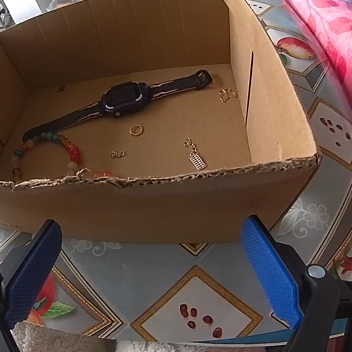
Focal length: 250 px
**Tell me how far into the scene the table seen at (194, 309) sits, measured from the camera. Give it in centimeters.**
It's roughly 16.4 cm from the lens.

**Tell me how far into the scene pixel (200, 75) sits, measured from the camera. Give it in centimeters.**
It's roughly 26.8 cm from the lens.

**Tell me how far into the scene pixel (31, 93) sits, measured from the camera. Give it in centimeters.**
It's roughly 31.4 cm from the lens.

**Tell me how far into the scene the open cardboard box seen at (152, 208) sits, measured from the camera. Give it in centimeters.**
It's roughly 11.8 cm from the lens.

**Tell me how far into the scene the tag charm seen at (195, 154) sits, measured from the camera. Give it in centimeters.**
It's roughly 22.6 cm from the lens.

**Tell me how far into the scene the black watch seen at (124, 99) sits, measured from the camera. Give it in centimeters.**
It's roughly 25.4 cm from the lens.

